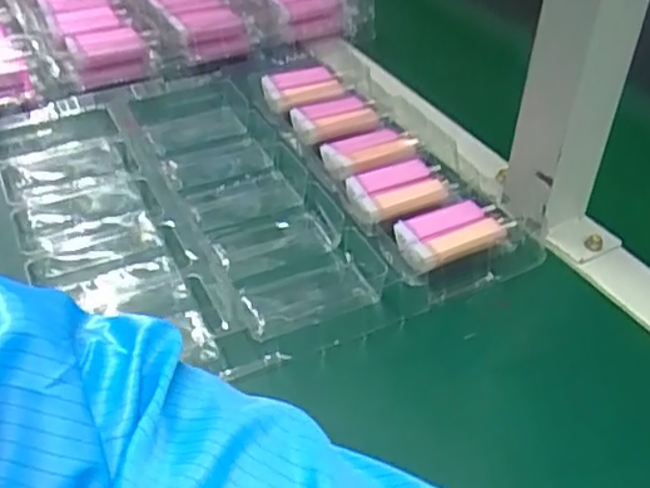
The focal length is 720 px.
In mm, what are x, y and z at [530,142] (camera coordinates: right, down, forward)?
(127, -62, 443)

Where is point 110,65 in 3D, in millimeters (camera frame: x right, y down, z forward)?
(-184, -152, 621)

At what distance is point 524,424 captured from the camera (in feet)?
1.203

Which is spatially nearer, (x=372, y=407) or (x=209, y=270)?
(x=372, y=407)

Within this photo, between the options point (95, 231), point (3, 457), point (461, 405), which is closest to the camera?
point (3, 457)

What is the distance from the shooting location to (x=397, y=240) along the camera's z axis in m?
0.445

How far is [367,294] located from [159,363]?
0.562 ft

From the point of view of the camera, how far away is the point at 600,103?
16.57 inches

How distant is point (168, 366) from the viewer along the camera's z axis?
0.267 meters

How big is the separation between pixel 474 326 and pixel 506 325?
0.061 feet

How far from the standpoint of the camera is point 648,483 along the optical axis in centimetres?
33.9

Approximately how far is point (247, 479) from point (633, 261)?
31.6cm

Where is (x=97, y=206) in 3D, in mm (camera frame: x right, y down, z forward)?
(-155, -25, 491)

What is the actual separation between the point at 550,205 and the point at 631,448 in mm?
164

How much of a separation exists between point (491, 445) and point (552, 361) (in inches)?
2.44

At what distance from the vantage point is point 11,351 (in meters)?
0.218

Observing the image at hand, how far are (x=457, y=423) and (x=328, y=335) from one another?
0.084 metres

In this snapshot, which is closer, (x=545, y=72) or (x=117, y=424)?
(x=117, y=424)

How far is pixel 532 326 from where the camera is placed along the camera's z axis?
1.343 ft

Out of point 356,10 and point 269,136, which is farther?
point 356,10

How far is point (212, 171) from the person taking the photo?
53.9 centimetres

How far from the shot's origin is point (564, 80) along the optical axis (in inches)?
15.90

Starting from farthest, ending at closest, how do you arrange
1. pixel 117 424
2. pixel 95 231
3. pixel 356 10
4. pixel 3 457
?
pixel 356 10 > pixel 95 231 > pixel 117 424 > pixel 3 457
